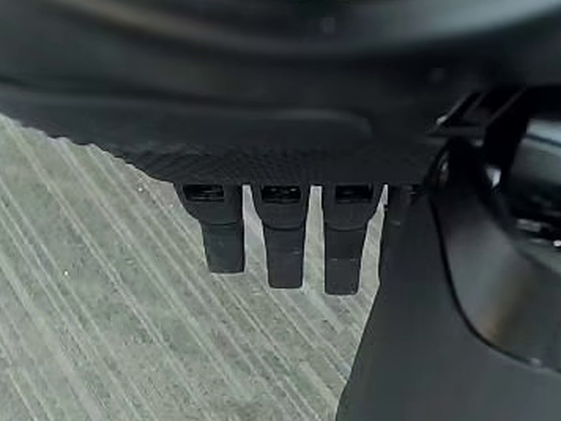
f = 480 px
| sensor-to-point at (257, 301) distance | 66 centimeters |
| estimated depth of the point at (383, 134) | 7 centimeters |
| nearest pick (the point at (89, 166), the point at (500, 341)) | The point at (500, 341) |
| the point at (40, 120) depth value | 7 centimeters |
| the point at (152, 230) camera depth | 72 centimeters |
